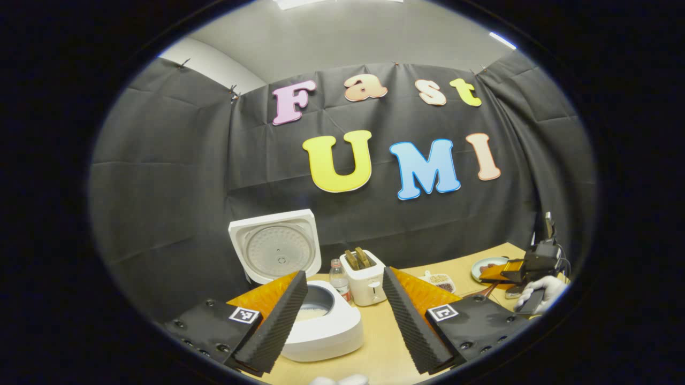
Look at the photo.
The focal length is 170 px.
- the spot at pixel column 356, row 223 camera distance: 849 mm
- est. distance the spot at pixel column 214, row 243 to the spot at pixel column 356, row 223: 773 mm
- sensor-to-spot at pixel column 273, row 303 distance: 84 mm
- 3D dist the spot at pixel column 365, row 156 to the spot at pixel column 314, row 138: 291 mm
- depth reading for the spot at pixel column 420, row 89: 787 mm
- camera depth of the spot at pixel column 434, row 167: 783 mm
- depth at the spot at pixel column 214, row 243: 683 mm
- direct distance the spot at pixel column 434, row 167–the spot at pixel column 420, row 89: 589 mm
